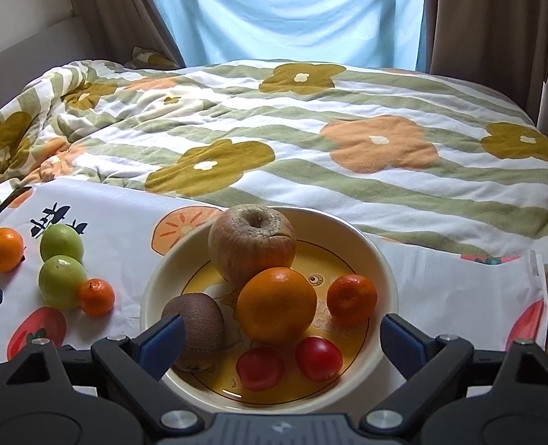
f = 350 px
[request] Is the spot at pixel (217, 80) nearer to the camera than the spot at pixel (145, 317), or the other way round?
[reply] spot at pixel (145, 317)
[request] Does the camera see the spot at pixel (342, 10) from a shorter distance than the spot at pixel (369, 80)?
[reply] no
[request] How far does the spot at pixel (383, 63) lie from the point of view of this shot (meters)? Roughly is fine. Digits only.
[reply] 1.4
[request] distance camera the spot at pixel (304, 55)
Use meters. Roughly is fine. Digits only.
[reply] 1.5
